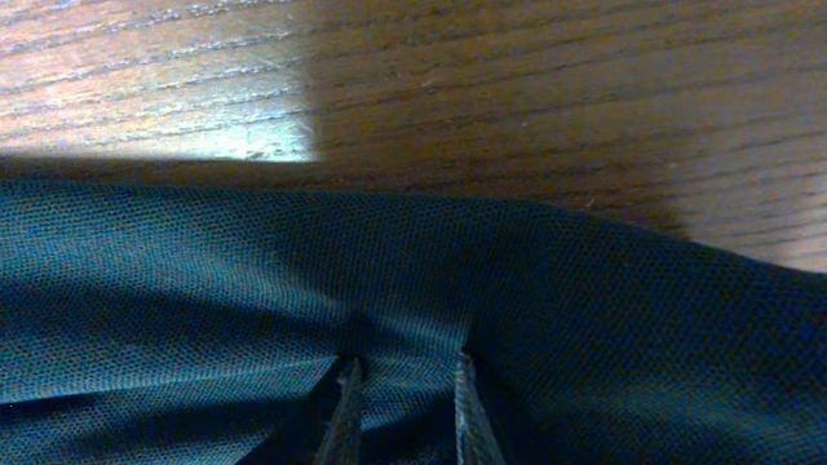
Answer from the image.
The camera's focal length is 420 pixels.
If the end effector wanted to touch the fabric at (190, 296), how should it shift along each of its own axes?
Options: 1.8 inches left, 0.9 inches up, 0.1 inches forward | 1.8 inches right, 0.9 inches up, 0.1 inches forward | 1.8 inches left, 0.9 inches down, 0.1 inches forward | 1.8 inches right, 0.9 inches down, 0.1 inches forward
1.8 inches left, 0.9 inches up, 0.1 inches forward
